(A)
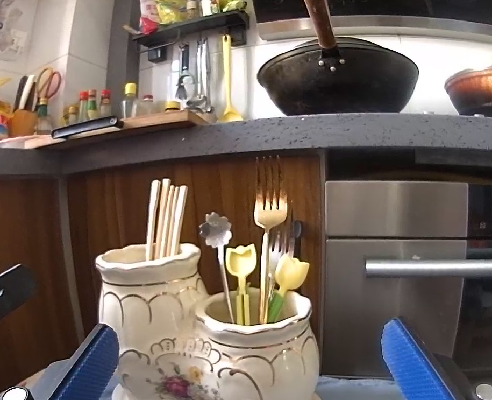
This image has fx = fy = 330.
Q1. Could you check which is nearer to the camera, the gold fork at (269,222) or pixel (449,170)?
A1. The gold fork at (269,222)

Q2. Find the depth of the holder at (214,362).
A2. 19.1 cm

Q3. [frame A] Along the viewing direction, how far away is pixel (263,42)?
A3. 102.7 cm

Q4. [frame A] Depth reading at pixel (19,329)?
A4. 43.9 cm

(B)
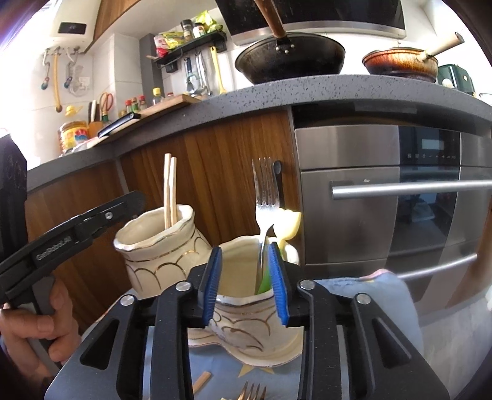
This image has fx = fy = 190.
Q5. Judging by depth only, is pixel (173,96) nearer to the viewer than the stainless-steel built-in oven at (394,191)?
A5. No

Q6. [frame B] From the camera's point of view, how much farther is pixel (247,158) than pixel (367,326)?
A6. 29.9 cm

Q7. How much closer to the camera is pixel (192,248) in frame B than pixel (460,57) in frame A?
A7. 68.2 cm

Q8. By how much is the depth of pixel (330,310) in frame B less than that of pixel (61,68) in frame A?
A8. 85.9 cm

